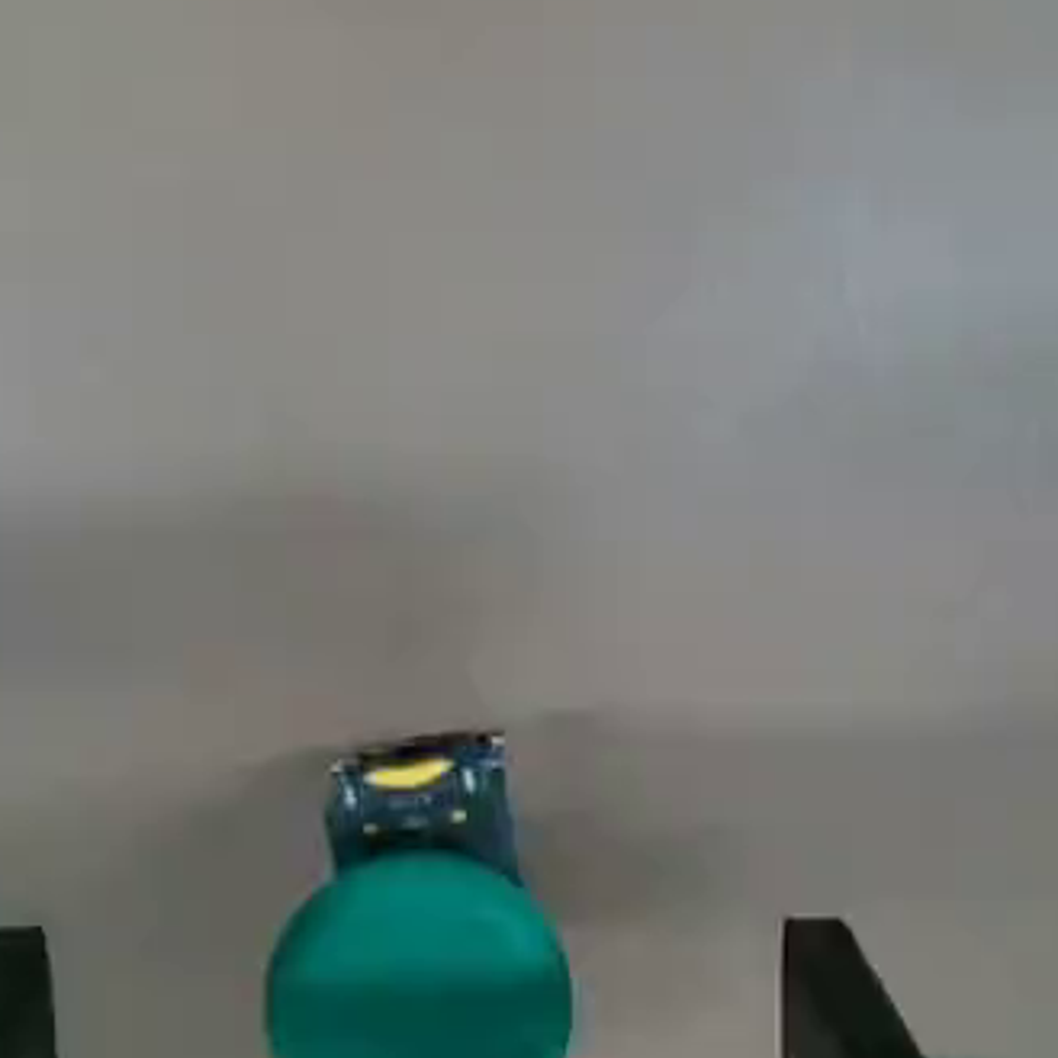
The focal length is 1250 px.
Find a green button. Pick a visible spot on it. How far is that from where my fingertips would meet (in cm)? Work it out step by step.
Where the fingertips would meet: pixel (427, 930), depth ≈ 15.6 cm
Green button: pixel (419, 992), depth ≈ 15.7 cm
Ahead = object depth − fingertip depth = 15.7 − 15.6 = 0.1 cm
Right of the fingertips ≈ -0.1 cm
Down from the fingertips ≈ 0.8 cm
Straight-line distance = √(ahead² + right² + down²) = √(0.1² + (-0.1)² + 0.8²) = 0.8 cm
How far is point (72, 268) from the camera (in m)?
0.222
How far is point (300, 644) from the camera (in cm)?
22.6
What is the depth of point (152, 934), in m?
0.228
